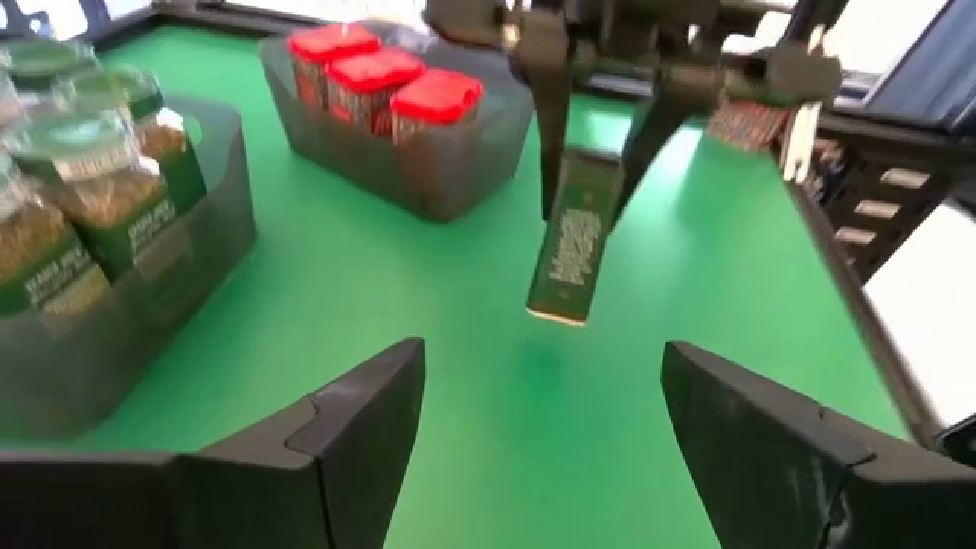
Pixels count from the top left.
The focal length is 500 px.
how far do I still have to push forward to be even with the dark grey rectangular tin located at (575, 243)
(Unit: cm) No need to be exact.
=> Roughly 12 cm ahead of the tips.
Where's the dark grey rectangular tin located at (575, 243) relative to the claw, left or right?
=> For the dark grey rectangular tin located at (575, 243), it's right.
